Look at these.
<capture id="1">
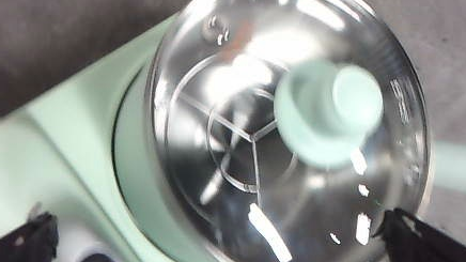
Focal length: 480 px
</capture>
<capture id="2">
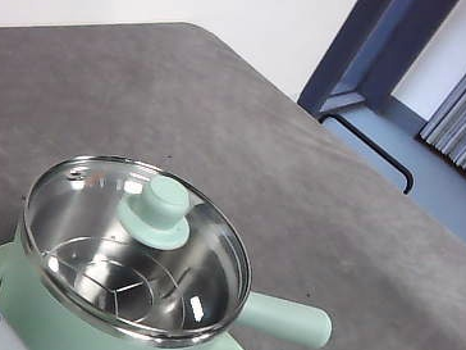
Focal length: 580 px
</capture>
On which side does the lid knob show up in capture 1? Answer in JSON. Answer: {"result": "right"}
